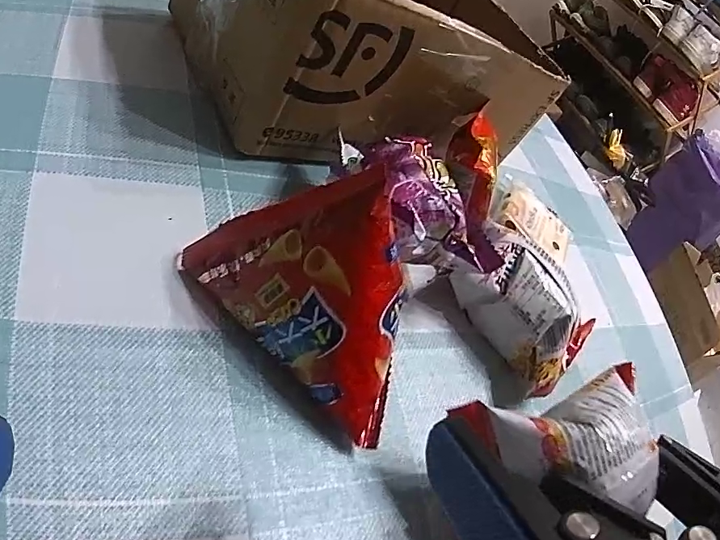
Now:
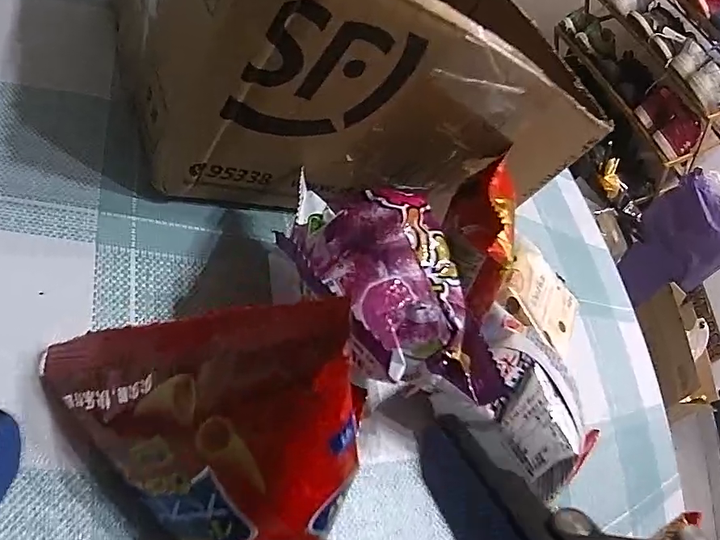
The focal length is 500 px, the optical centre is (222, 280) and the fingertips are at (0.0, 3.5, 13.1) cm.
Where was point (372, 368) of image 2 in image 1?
[404, 230]
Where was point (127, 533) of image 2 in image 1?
[251, 370]
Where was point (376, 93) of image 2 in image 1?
[384, 69]
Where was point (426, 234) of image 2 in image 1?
[430, 161]
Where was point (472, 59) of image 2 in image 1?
[446, 39]
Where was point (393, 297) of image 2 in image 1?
[411, 191]
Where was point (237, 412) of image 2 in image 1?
[328, 242]
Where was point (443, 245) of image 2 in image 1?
[443, 168]
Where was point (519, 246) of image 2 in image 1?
[511, 186]
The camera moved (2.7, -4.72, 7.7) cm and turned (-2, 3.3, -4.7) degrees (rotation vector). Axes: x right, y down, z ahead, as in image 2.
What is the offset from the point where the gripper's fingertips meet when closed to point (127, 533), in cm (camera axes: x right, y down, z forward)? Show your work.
Match in image 1: (251, 370)
Lens distortion: too large to triangulate
Depth by eye: about 14.2 cm
Right of the camera: about -3.0 cm
Down from the camera: about 8.0 cm
From the fingertips = (right, down, depth) - fingertips = (-3.0, 8.0, 14.2) - (0.0, 3.5, 13.1) = (-3.0, 4.5, 1.1) cm
Would the fingertips close on that exact spot? no
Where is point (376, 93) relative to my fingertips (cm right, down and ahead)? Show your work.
Match in image 1: (384, 69)
Lens distortion: too large to triangulate
Depth by eye: about 16.5 cm
Right of the camera: about 5.6 cm
Down from the camera: about -6.7 cm
From the fingertips = (right, down, depth) - fingertips = (5.6, -6.7, 16.5) - (0.0, 3.5, 13.1) = (5.6, -10.2, 3.4) cm
Would the fingertips close on that exact spot? no
